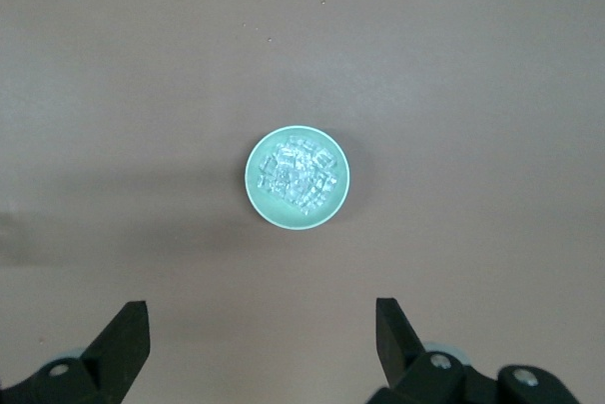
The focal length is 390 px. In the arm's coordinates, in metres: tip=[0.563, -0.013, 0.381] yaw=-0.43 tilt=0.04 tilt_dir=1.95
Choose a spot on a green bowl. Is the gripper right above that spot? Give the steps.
Green bowl: pixel (280, 213)
Spot straight below the gripper: (284, 185)
Gap right in the image: about -0.006 m
Gap up in the image: about -0.038 m
Image right, in the arm's axes = (cos(yaw), sin(yaw)) = (cos(-0.43), sin(-0.43)) = (0.909, -0.417)
Image up, in the arm's axes = (-sin(yaw), cos(yaw)) = (0.417, 0.909)
Move = gap right * image right + gap up * image up = -0.006 * (0.909, -0.417) + (-0.038) * (0.417, 0.909) = (-0.021, -0.032) m
Target = tip + move = (0.563, -0.013) + (-0.021, -0.032) = (0.542, -0.045) m
Length of the move = sqrt((-0.021)^2 + (-0.032)^2) = 0.038 m
Lined up (within 0.02 m)? 0.038 >= 0.02, so no
